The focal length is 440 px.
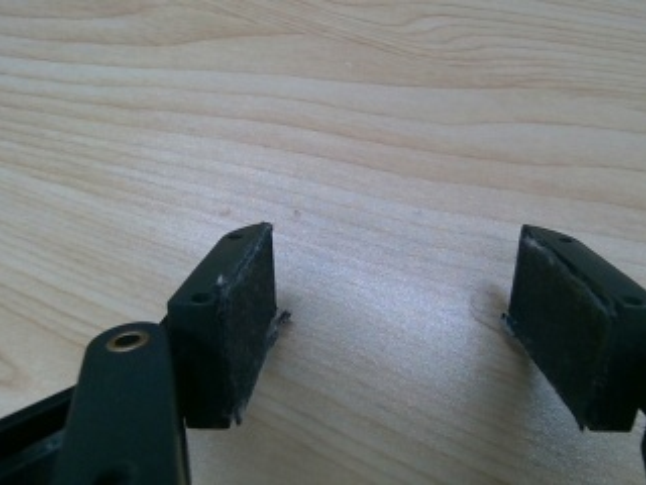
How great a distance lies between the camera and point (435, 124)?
0.133 metres

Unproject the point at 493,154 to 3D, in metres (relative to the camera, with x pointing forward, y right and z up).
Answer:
(0.126, 0.051, 0.026)

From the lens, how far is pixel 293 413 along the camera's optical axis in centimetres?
9.5

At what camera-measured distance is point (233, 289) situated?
6.8cm

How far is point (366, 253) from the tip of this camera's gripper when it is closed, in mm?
8

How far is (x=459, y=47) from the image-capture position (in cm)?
15.1

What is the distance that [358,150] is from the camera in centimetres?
13.0

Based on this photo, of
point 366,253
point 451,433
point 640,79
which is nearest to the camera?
point 451,433

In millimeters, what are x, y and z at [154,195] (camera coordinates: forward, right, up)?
(127, -47, 13)

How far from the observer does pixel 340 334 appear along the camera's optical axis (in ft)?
0.337

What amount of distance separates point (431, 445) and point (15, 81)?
0.558 ft

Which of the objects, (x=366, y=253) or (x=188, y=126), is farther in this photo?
(x=188, y=126)

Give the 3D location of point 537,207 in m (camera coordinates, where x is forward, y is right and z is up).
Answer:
(0.116, 0.059, 0.010)

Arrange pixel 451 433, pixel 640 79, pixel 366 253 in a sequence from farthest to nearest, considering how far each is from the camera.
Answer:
pixel 640 79 > pixel 366 253 > pixel 451 433

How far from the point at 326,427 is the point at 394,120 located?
0.091m

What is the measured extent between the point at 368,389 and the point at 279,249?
0.137 ft

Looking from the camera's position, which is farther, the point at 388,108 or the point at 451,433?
the point at 388,108

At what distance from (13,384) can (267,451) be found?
0.060 meters

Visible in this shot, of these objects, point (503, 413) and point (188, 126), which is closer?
point (503, 413)

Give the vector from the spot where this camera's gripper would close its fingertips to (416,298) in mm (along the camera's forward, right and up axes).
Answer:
(-5, 5, -7)

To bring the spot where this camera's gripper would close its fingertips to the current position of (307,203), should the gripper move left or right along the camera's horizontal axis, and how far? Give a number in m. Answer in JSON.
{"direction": "left", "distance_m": 0.022}

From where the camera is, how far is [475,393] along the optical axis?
0.094 metres

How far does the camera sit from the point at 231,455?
3.62 inches

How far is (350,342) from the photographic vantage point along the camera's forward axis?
10.2 centimetres

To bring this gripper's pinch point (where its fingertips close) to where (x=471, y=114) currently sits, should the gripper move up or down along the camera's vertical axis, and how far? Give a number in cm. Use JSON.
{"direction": "up", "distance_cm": 4.7}

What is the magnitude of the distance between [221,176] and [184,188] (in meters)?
0.011

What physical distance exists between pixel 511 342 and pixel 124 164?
0.384 ft
